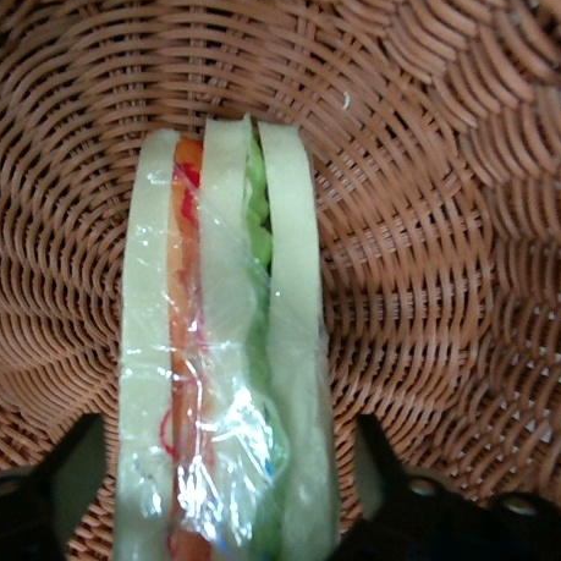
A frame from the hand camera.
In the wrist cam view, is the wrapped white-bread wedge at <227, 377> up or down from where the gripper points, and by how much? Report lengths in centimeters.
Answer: 3.8 centimeters up.
